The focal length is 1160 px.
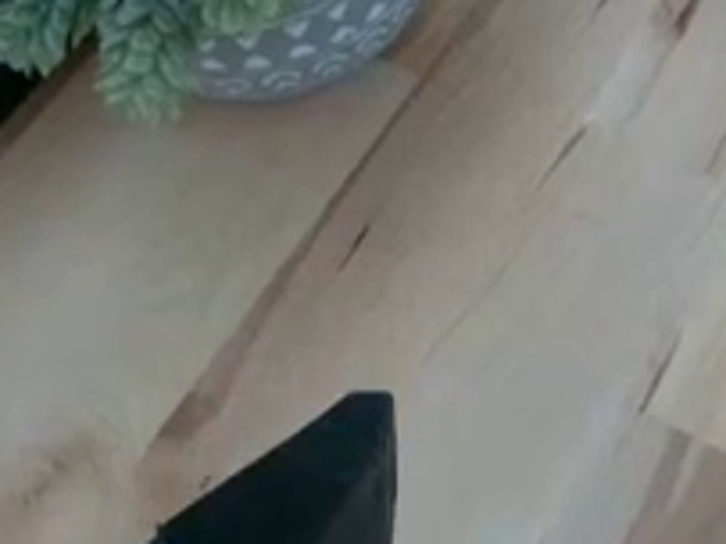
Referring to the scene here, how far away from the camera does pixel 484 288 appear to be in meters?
0.274

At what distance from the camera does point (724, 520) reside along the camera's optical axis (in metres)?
0.235

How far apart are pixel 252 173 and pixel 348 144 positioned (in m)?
0.026

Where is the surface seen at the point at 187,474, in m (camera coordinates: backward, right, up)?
(-0.266, -0.038, -0.045)

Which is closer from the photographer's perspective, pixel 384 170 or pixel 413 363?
pixel 413 363

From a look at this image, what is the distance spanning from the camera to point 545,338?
0.264 metres

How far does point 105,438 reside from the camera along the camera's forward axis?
274 mm

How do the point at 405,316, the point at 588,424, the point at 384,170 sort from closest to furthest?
the point at 588,424 → the point at 405,316 → the point at 384,170

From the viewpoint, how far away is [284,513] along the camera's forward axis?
0.265 ft

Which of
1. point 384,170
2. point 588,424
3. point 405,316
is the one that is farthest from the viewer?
point 384,170

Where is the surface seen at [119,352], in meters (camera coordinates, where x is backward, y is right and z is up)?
(-0.285, -0.057, -0.019)

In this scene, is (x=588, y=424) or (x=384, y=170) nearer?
(x=588, y=424)

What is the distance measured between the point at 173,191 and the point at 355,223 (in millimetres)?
51

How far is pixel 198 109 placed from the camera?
1.044 ft

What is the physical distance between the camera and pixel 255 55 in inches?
10.91

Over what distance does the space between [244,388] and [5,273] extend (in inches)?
2.93

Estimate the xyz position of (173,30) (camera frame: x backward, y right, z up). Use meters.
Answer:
(-0.245, -0.039, 0.050)

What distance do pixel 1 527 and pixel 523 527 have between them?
0.383ft

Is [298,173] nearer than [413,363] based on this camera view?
No

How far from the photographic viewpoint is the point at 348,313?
278 millimetres

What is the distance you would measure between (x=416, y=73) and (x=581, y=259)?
0.239 ft

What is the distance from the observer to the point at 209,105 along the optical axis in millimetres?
317
